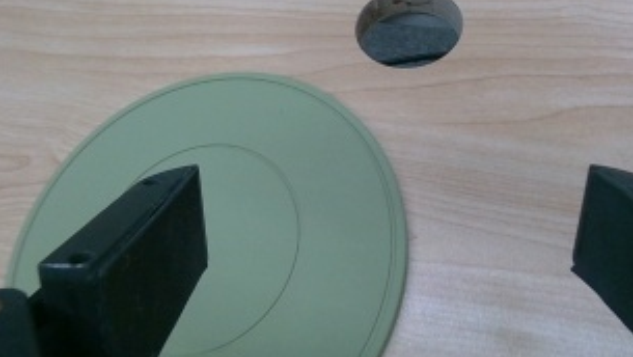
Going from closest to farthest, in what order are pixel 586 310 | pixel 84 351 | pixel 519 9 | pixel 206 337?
pixel 84 351, pixel 586 310, pixel 206 337, pixel 519 9

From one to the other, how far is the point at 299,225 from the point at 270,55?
8.7 cm

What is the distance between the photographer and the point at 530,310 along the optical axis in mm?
147

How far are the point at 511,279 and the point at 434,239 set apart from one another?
1.15 inches

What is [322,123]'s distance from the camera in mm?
193

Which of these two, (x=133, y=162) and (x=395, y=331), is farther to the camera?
(x=133, y=162)

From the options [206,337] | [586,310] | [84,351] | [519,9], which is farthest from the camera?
[519,9]

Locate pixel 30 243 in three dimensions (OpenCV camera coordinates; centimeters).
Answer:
(-12.0, 2.7, 20.1)

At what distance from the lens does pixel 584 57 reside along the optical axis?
0.18m

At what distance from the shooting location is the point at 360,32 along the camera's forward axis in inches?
8.48

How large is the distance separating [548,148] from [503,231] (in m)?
0.04

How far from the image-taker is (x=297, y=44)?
8.43 inches

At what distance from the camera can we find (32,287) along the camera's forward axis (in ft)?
0.62

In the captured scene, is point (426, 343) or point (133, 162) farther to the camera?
point (133, 162)

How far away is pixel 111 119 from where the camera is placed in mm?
219

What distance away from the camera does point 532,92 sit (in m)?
0.18

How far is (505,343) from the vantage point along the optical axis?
5.69 inches

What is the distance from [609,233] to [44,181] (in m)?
0.22

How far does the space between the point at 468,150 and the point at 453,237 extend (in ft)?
0.12

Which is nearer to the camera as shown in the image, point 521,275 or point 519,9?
point 521,275

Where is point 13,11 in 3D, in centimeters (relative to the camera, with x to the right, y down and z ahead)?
(-17.5, -9.7, 27.0)

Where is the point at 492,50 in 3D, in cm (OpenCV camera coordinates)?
(7.7, -5.6, 18.9)

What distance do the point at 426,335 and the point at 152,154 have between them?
138 millimetres
